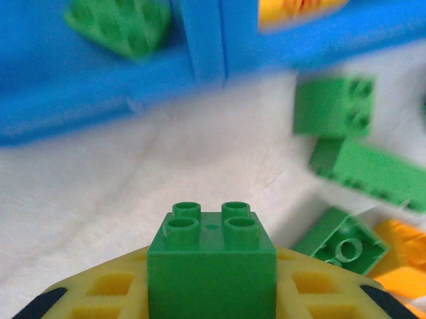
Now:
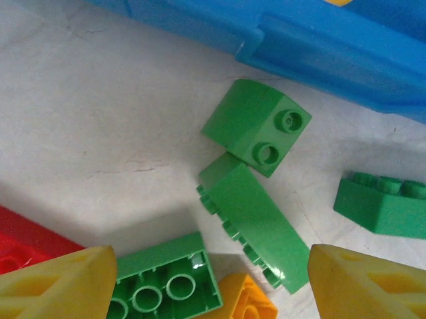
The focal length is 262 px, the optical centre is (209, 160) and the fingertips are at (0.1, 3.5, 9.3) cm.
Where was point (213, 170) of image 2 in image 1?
[322, 154]
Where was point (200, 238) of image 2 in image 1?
[338, 210]
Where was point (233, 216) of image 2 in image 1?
[360, 178]
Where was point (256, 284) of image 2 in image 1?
[402, 223]
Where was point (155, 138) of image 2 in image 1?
[264, 157]
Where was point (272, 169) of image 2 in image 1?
[368, 129]
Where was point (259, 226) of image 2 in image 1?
[383, 175]
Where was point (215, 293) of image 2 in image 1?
[375, 242]
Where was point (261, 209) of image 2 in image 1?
[378, 161]
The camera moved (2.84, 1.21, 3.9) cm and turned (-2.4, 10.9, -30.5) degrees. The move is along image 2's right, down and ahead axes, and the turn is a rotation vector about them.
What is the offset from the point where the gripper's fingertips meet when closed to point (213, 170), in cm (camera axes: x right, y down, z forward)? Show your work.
Match in image 1: (322, 154)
Lens distortion: small
With the camera's turn undone = (322, 154) rotated by (2.4, -10.9, 30.5) degrees = (260, 186)
Disparity in x = 260 − 213 = 47 px
Pixels from centre = 260 − 209 = 51 px
Depth = (focal length × move right − pixels from centre × move ahead) ÷ disparity = (262 × 2.84 − 51 × 3.9) ÷ 47 = (744.08 − 198.9) ÷ 47 = 545.18 ÷ 47 = 11.6 cm
Right of the camera = (x − centre x) × depth ÷ focal length = (213 − 209) × 11.6 ÷ 262 = 0.2 cm
Down from the camera = (y − centre y) × depth ÷ focal length = (170 − 160) × 11.6 ÷ 262 = 0.4 cm
From the fingertips = (right, down, depth) − fingertips = (0.2, 0.4, 11.6) − (0.1, 3.5, 9.3) = (0.1, -3.1, 2.3) cm
Between the fingers? no
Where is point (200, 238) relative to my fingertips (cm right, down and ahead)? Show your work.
Match in image 1: (338, 210)
Lens distortion: small
With the camera's turn undone = (338, 210) rotated by (2.4, -10.9, 30.5) degrees = (245, 239)
Disparity in x = 245 − 200 = 45 px
Pixels from centre = 245 − 209 = 36 px
Depth = (focal length × move right − pixels from centre × move ahead) ÷ disparity = (262 × 2.84 − 36 × 3.9) ÷ 45 = (744.08 − 140.4) ÷ 45 = 603.68 ÷ 45 = 13.4 cm
Right of the camera = (x − centre x) × depth ÷ focal length = (200 − 209) × 13.4 ÷ 262 = -0.5 cm
Down from the camera = (y − centre y) × depth ÷ focal length = (238 − 160) × 13.4 ÷ 262 = 4.0 cm
From the fingertips = (right, down, depth) − fingertips = (-0.5, 4.0, 13.4) − (0.1, 3.5, 9.3) = (-0.6, 0.5, 4.1) cm
Between the fingers? no
